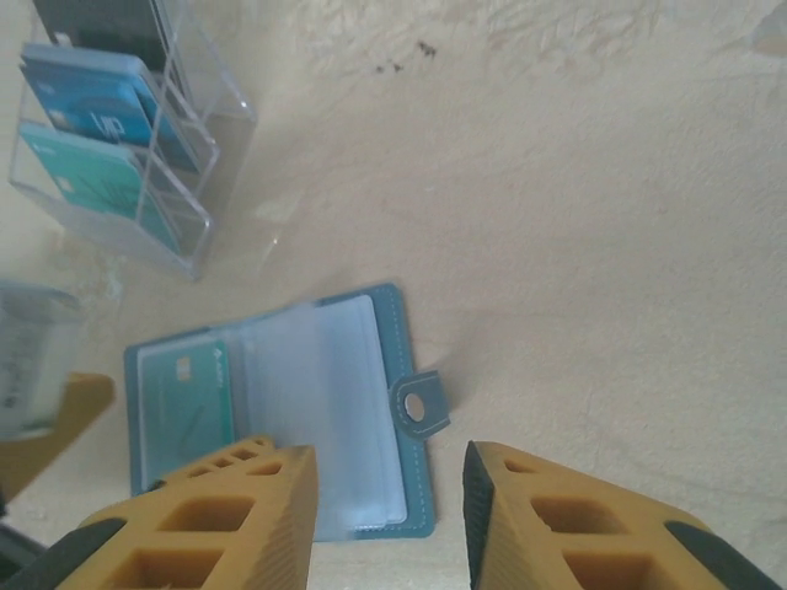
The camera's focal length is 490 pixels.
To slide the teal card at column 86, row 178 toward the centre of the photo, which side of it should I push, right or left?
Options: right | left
left

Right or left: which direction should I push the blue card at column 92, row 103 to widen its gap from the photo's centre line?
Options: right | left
left

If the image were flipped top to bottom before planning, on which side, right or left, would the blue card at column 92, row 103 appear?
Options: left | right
left

